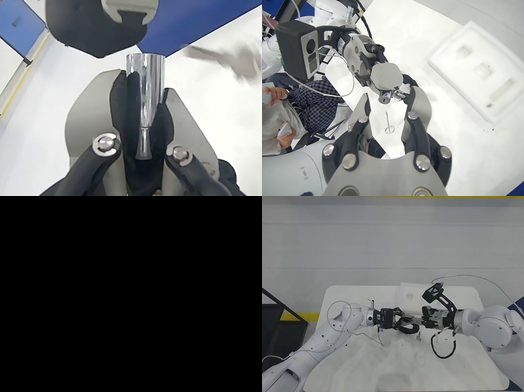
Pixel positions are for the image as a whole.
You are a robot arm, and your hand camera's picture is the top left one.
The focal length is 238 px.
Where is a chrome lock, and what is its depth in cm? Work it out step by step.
Pixel: (145, 75)
Opposite edges: (145, 53), (145, 159)
Size in the image = 159 - 53 = 106 px
Physical size ~ 5.0 cm
Distance = focal length * physical size / size in the image = 238 * 5.0 / 106 = 11.2 cm
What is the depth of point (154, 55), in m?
0.11
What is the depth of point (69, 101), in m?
2.34
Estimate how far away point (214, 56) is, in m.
0.56
